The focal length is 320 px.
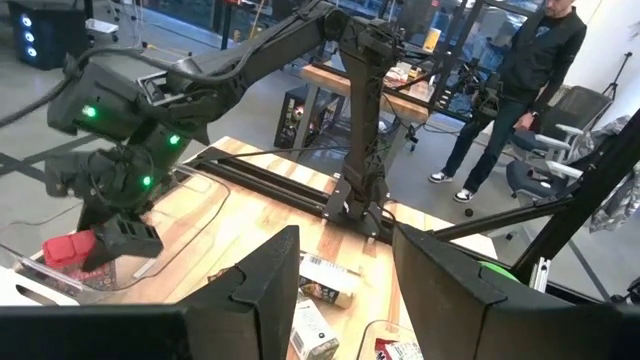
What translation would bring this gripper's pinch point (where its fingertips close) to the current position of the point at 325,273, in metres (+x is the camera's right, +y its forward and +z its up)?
(-0.005, 0.397, -0.122)

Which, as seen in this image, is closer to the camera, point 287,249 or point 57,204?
point 287,249

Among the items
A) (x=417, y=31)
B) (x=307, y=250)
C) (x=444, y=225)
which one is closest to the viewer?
(x=307, y=250)

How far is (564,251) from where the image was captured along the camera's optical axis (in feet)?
8.330

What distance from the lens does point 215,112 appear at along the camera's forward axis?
38.0cm

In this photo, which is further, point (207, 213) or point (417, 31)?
point (417, 31)

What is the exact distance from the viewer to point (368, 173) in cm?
63.1

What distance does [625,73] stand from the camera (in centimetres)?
348.4

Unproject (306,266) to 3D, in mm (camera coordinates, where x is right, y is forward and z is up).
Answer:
(-24, 507, -130)

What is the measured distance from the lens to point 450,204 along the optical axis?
8.959 ft

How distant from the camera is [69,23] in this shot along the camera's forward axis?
114.77 inches

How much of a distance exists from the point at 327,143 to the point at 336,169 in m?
0.430

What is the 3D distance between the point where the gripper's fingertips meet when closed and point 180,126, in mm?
322

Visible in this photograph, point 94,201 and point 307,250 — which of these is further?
point 307,250

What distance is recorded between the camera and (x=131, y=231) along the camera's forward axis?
350mm

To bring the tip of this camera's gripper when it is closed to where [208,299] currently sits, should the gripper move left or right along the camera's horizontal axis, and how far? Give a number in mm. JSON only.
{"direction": "left", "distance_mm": 31}

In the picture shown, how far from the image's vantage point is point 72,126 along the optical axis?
0.306 metres

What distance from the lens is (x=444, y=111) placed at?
6.418 ft

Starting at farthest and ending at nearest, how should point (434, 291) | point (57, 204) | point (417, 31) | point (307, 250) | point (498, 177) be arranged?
point (498, 177) > point (417, 31) > point (57, 204) > point (307, 250) > point (434, 291)

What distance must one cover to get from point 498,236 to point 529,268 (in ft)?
6.483

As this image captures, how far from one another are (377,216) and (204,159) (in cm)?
41.7

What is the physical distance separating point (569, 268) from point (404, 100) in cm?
180.1

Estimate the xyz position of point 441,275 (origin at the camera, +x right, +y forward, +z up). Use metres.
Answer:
(0.027, 0.073, -0.021)

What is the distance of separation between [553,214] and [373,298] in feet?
1.186

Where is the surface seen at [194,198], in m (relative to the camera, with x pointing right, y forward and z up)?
(-0.257, 0.651, -0.031)

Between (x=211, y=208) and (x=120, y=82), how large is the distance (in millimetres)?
354

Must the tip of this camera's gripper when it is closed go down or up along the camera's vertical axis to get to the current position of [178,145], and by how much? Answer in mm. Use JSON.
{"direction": "up", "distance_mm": 63}
